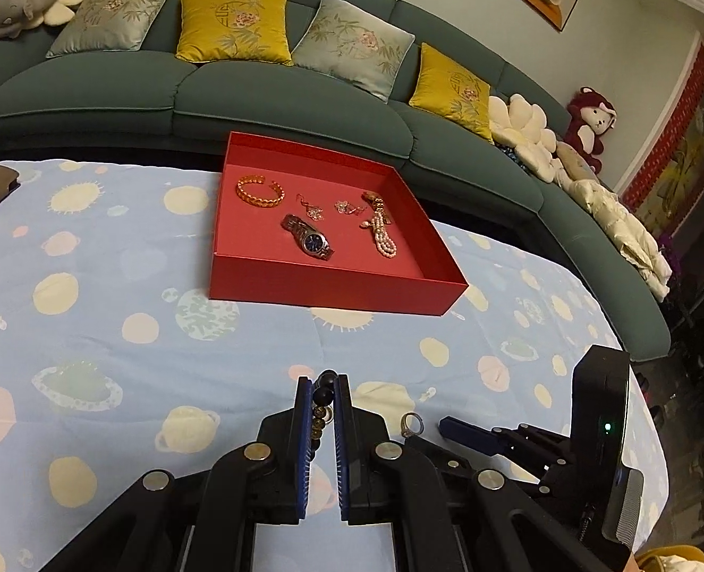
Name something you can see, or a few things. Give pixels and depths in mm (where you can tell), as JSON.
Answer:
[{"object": "watch", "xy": [310, 239], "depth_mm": 330}, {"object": "pearl strand", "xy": [383, 239]}, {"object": "bead bracelet", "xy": [323, 406]}, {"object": "gold bangle", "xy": [260, 191]}]

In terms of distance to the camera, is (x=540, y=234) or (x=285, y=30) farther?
(x=540, y=234)

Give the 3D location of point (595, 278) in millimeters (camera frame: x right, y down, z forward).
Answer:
(879, -44, 949)

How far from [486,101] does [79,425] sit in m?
1.712

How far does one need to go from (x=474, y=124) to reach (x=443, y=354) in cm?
128.6

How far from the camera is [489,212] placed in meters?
1.191

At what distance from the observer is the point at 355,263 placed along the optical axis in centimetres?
35.2

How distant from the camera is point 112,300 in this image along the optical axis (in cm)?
20.8

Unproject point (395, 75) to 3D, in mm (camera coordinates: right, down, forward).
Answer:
(193, -857, 1138)

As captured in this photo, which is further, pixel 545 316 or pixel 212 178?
pixel 545 316

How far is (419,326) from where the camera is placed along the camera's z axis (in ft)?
1.064

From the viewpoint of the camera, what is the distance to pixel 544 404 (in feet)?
1.057

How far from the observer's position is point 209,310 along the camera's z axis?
9.53 inches

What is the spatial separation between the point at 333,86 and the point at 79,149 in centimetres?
87.0

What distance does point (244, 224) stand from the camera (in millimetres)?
325

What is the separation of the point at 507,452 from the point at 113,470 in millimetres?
260

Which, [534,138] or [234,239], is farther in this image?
[534,138]

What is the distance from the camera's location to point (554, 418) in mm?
313
